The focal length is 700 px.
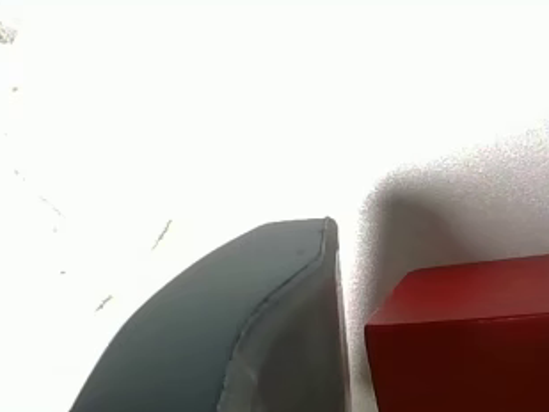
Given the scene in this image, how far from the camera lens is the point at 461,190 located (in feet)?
0.503

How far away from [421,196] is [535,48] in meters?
0.039

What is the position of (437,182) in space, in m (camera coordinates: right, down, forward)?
(0.037, -0.005, 0.155)

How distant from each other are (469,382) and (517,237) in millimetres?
43

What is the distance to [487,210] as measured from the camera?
152mm

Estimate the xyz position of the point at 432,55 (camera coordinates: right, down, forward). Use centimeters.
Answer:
(3.4, -3.2, 15.0)

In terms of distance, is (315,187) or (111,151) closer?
(315,187)

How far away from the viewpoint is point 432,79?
15.1 centimetres

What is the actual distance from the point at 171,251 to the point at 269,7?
0.068 m

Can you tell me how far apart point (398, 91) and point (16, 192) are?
0.377 feet

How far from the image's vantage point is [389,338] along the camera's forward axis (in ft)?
0.415

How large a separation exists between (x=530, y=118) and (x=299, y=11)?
0.184 ft

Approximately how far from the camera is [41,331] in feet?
0.703

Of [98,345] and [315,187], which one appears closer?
[315,187]

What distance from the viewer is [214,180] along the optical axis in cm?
17.9

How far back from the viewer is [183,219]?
18.5 centimetres

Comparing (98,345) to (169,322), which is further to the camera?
(98,345)

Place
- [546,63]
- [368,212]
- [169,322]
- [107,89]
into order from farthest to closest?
1. [107,89]
2. [368,212]
3. [546,63]
4. [169,322]

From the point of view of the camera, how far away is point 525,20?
0.141 m

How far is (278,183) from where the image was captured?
172mm

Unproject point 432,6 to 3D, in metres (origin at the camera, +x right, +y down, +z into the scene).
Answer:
(0.033, -0.041, 0.148)

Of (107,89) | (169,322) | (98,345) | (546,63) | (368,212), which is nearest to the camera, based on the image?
(169,322)

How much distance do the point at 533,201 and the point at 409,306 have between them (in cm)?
3.8
